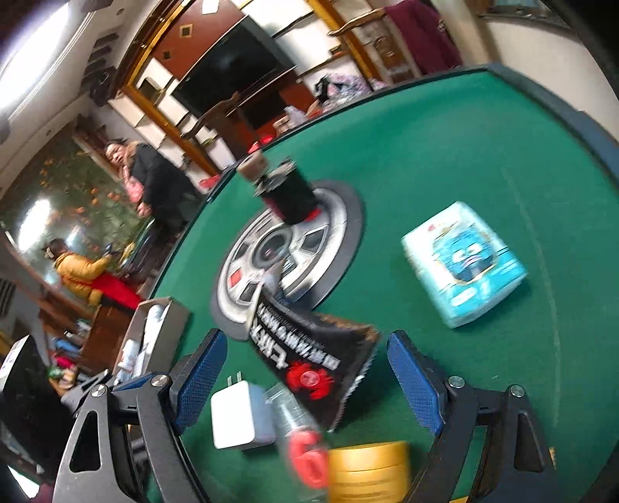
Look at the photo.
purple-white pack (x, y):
No purple-white pack visible
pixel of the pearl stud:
Not found
straight-line distance the black snack bag at 310,364 to the point at 310,198:
20 cm
blue tissue pack pixel:
464,263
